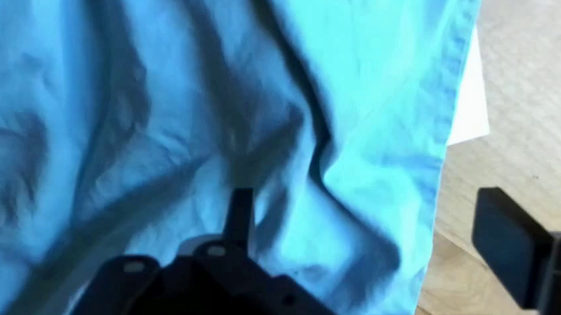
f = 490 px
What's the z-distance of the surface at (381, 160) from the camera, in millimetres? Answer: About 242 millimetres.
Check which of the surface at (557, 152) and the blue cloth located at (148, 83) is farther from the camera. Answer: The surface at (557, 152).
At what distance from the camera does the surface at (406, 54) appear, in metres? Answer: About 0.216 metres.
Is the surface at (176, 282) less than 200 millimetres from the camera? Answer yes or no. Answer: Yes.
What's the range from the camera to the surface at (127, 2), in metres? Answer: About 0.184 metres.
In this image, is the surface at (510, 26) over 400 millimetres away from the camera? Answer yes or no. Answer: No.
